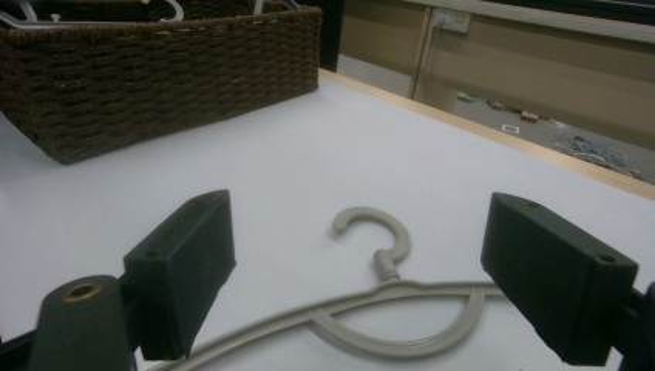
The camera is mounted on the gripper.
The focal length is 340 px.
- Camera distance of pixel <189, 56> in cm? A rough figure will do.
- approx. 38 cm
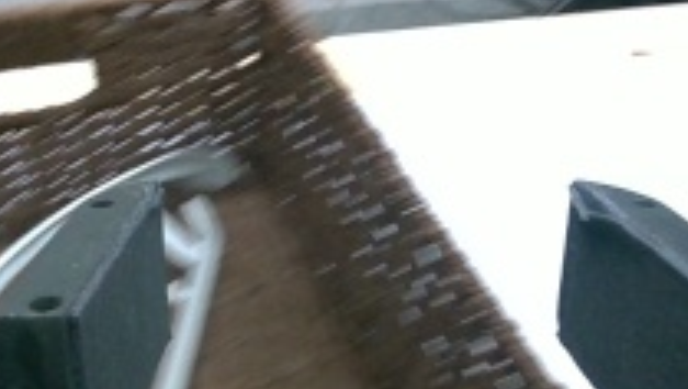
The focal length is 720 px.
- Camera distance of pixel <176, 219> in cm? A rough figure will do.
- approx. 37 cm
